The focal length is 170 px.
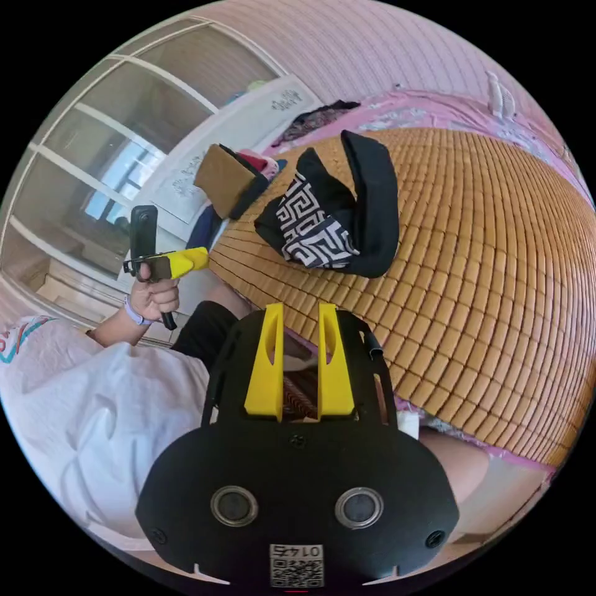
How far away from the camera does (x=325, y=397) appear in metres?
0.062

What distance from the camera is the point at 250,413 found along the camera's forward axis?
5.7 cm

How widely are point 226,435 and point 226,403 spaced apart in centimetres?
1.5

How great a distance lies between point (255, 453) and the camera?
1.57 inches

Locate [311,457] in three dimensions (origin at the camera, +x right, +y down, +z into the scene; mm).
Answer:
(3, 45, 39)

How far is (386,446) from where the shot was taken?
0.040m

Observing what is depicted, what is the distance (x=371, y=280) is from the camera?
244 millimetres

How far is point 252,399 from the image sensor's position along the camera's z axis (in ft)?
0.200

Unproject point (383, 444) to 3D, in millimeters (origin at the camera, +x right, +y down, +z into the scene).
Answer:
(27, 44, 41)

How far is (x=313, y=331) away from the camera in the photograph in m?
0.271

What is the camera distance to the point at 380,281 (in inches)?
9.27

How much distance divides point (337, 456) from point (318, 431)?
0.010 metres

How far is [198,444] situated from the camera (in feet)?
0.131

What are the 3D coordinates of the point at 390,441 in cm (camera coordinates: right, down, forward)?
(2.9, 4.4, 4.1)
